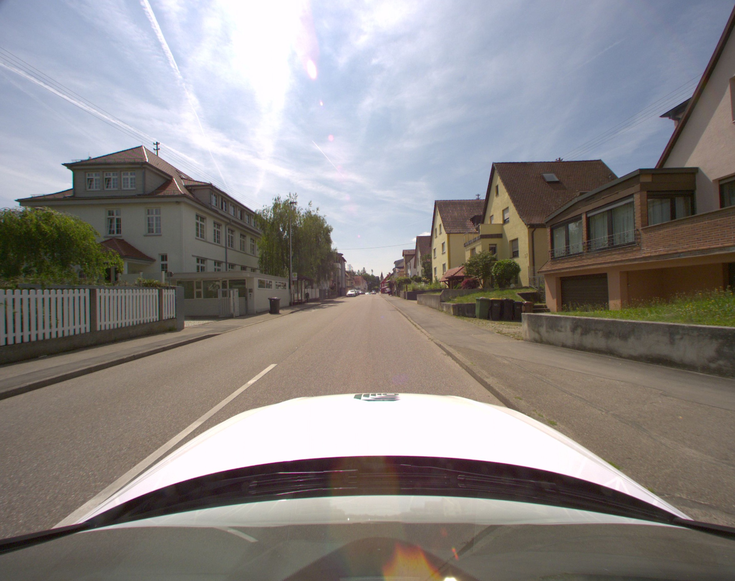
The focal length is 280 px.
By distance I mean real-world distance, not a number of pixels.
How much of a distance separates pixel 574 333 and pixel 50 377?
33.6 ft

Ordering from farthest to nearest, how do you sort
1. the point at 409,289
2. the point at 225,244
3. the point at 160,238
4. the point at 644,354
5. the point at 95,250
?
1. the point at 409,289
2. the point at 225,244
3. the point at 160,238
4. the point at 95,250
5. the point at 644,354

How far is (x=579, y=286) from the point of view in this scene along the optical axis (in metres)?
12.6

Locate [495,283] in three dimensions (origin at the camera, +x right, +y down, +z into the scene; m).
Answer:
(8.75, -0.35, 19.53)

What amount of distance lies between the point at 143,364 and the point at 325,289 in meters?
39.9

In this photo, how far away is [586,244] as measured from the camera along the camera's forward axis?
1144cm

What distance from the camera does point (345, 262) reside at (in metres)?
77.1

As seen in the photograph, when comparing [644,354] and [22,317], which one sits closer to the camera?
[644,354]

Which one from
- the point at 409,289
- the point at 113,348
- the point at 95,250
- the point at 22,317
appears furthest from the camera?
the point at 409,289

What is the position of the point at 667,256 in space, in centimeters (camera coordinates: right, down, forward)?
(889, -97, 829)

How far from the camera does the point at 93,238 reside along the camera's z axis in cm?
882

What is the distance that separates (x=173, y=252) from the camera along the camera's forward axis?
785 inches

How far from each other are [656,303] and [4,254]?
16504 mm

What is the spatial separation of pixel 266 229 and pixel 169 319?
1670 centimetres

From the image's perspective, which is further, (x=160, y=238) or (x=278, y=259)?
(x=278, y=259)

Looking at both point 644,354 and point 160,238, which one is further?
point 160,238

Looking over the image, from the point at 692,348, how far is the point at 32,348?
13.0 metres

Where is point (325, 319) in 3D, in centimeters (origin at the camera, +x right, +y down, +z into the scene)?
(-236, 151, 1391)

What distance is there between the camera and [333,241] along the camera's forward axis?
131 ft

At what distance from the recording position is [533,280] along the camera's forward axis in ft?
61.5

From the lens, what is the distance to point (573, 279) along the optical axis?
13.0 metres

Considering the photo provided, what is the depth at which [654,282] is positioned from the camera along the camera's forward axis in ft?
33.8

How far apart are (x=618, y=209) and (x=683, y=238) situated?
9.13 ft
